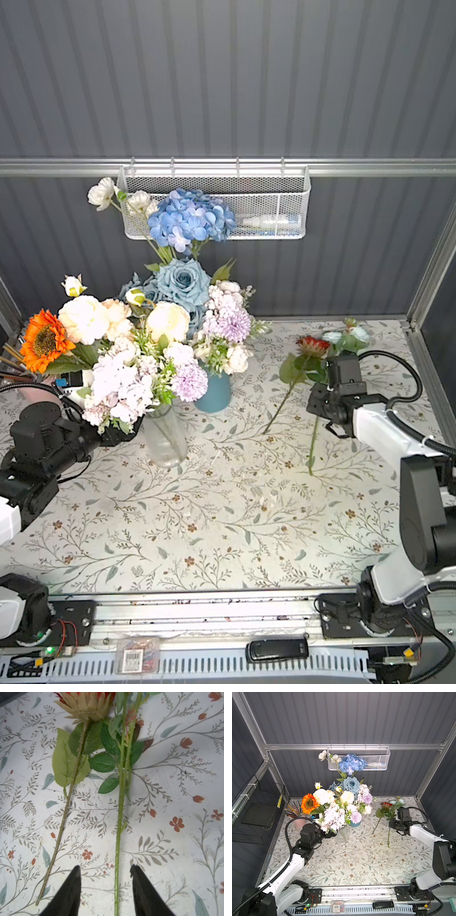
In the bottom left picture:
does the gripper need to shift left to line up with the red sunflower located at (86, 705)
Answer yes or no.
Yes.

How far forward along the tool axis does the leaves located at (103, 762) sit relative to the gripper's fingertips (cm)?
13.2 cm.

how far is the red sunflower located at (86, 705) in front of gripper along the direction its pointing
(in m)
0.131 m.

